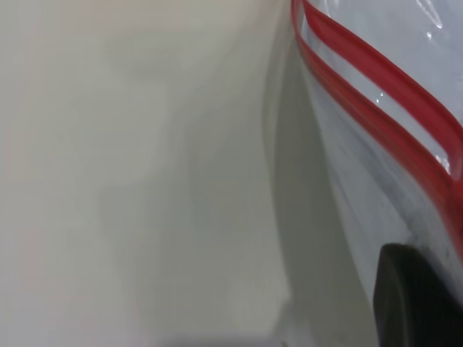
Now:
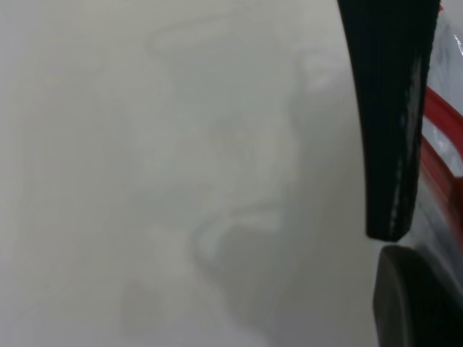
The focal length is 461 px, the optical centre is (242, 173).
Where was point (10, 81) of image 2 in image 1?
out of view
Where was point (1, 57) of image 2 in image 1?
out of view
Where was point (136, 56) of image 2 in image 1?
out of view
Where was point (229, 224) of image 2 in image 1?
out of view
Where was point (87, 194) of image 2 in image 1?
out of view
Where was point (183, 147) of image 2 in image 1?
out of view
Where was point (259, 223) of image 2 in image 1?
out of view
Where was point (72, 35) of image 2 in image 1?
out of view
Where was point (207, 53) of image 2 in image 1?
out of view
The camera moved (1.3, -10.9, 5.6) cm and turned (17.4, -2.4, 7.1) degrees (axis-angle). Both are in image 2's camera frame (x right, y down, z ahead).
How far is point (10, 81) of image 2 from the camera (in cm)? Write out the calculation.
Match in image 1: out of view, so can't triangulate
Depth ≈ 41.6 cm
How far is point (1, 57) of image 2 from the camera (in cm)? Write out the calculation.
Match in image 1: out of view, so can't triangulate
Depth ≈ 43.8 cm
